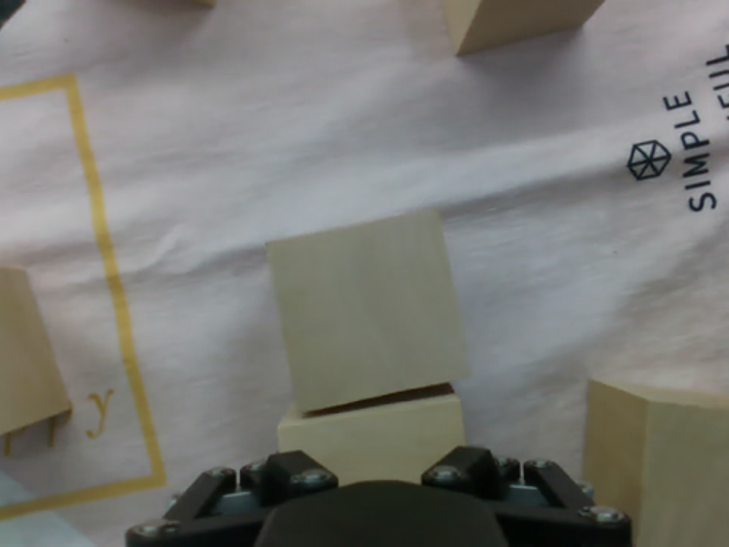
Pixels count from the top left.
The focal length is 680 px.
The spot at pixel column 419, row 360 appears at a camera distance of 0.23 meters.
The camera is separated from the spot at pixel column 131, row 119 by 0.29 meters.
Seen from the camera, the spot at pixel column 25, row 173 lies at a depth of 0.29 meters.
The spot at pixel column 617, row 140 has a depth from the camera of 0.29 meters.
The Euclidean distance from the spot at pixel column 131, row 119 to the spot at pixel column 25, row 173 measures 0.05 meters.
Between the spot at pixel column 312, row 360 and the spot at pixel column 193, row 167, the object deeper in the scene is the spot at pixel column 193, row 167.
